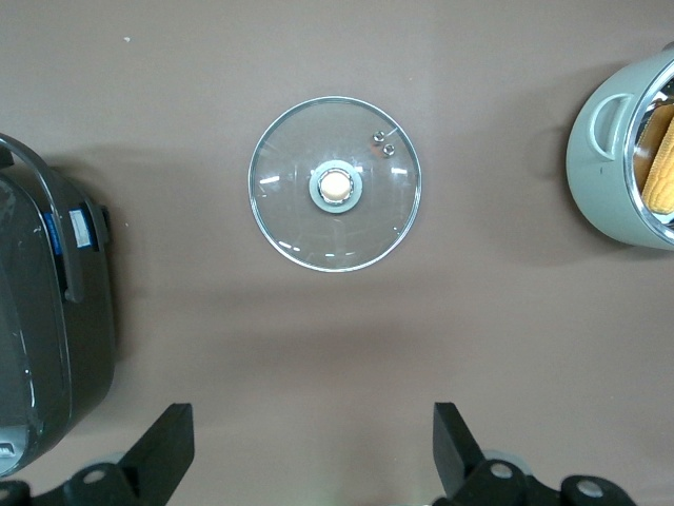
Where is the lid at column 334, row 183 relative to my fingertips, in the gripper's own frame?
0.2cm to the right, 12.5cm up and 37.3cm forward

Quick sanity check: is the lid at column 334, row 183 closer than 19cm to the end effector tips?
no

